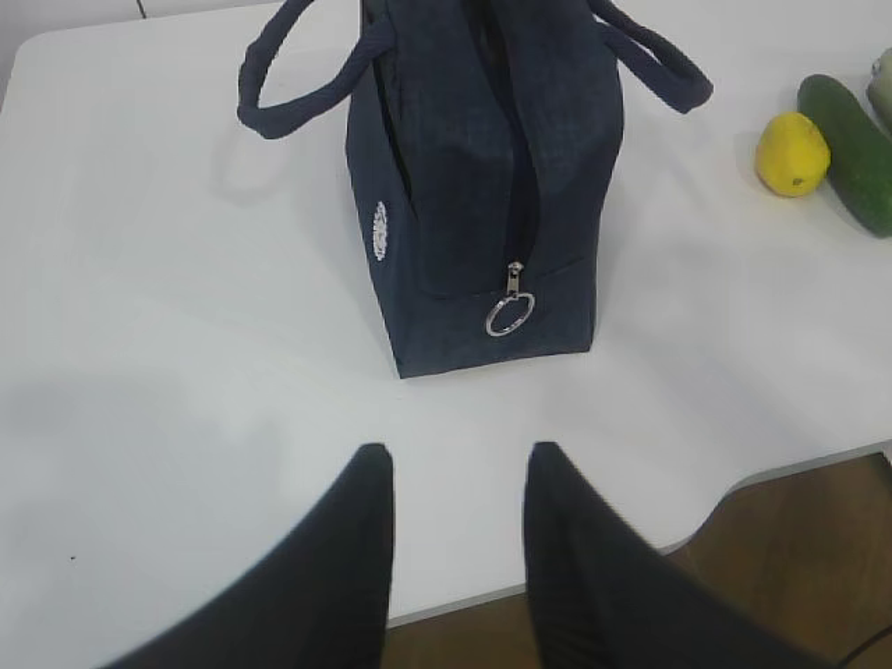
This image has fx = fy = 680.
Q1. displacement to the bag at (474, 181), fingertip origin, gripper axes
Reply in plain English.
A1. The gripper-frame move from the fingertips to the bag at (474, 181) is 0.3 in right, 0.8 in up and 8.1 in forward.

